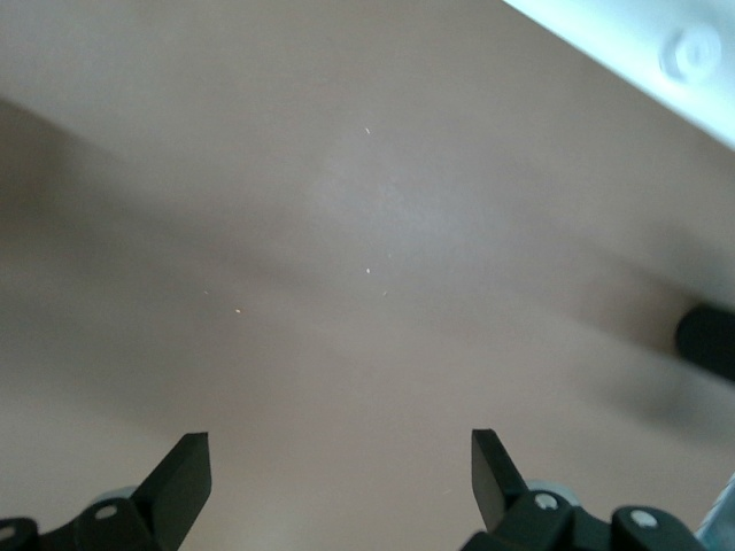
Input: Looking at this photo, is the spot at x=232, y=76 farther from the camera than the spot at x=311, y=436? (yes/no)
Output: no
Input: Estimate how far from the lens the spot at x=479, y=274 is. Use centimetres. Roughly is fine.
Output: around 59 cm
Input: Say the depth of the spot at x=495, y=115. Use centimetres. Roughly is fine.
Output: around 55 cm
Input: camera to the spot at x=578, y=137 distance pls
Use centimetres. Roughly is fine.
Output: around 57 cm
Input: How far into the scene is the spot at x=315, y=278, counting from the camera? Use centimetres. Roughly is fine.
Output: around 57 cm
